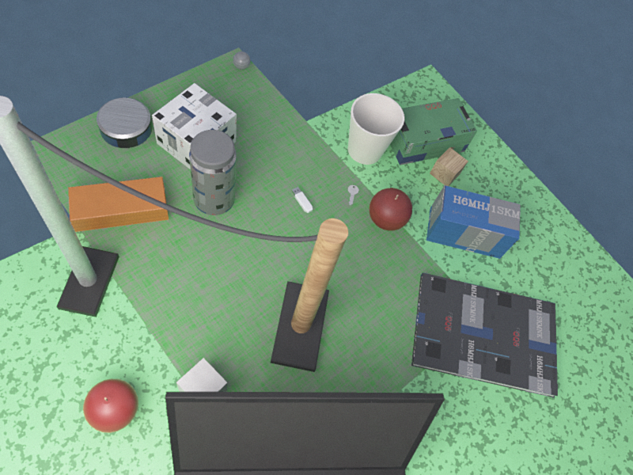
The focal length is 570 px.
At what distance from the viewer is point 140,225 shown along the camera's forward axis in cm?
88.1

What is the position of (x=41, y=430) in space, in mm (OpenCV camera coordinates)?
(-353, 247, 728)

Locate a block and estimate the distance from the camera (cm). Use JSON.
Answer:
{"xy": [115, 204], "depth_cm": 85.0}

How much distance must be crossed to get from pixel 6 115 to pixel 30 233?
1259 mm

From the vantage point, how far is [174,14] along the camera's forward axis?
2094 mm

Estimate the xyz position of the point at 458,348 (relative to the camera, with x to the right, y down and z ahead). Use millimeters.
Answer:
(212, 166, 848)

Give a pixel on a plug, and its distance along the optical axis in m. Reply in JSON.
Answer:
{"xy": [302, 200], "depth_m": 0.934}

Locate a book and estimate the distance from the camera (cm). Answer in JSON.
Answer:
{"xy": [486, 335], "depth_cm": 86.5}

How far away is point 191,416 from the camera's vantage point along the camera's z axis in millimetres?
616

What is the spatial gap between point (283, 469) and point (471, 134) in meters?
0.631

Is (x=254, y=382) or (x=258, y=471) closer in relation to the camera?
(x=258, y=471)

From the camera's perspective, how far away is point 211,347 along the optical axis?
80.7 centimetres

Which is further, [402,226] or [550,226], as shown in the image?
[550,226]

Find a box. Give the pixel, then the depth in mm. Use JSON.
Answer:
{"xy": [191, 121], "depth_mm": 895}

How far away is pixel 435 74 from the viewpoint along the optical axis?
44.29 inches

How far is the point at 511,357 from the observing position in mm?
854

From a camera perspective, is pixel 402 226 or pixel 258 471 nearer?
pixel 258 471

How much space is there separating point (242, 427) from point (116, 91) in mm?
1548

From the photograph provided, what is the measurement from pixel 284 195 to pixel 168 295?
25.0cm

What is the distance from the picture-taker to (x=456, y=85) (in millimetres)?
2129

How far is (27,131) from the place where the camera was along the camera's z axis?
51.2 centimetres
